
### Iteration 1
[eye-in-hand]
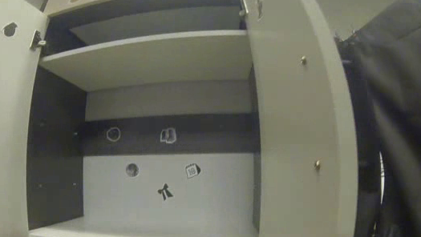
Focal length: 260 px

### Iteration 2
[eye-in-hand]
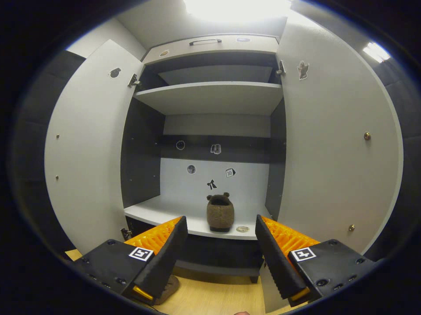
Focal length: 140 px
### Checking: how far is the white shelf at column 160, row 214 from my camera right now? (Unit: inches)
15.8 inches

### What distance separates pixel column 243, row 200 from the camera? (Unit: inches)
22.0 inches

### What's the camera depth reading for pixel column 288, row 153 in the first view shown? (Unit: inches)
10.0 inches

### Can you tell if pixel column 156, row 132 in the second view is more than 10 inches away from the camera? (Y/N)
Y

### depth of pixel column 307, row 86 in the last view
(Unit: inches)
6.6 inches

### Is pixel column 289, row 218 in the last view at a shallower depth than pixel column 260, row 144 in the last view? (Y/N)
Y

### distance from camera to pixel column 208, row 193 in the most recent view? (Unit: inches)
23.4 inches

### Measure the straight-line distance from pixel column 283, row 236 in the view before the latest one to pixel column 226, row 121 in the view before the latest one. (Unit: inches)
19.4 inches

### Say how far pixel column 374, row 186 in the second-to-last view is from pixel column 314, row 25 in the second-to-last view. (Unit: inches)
41.7 inches

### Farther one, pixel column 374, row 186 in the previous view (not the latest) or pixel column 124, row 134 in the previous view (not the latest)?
pixel column 374, row 186 in the previous view (not the latest)

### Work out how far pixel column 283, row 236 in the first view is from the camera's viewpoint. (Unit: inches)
9.2 inches

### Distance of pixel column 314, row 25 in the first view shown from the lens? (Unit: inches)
6.9 inches

